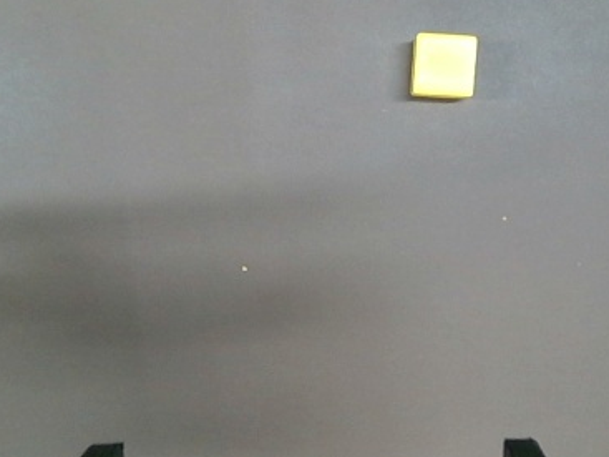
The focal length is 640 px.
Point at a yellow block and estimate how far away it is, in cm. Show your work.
Position in the image: (443, 57)
Edges: (442, 96), (446, 33)
Size in pixels = sqrt((446 - 442)^2 + (96 - 33)^2) = 63 px
True size: about 5.1 cm
Depth = focal length * true size / size in pixels = 640 * 5.1 / 63 = 51.8 cm
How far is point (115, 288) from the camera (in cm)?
61.5
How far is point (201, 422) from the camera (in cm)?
63.4
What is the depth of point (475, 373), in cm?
61.5
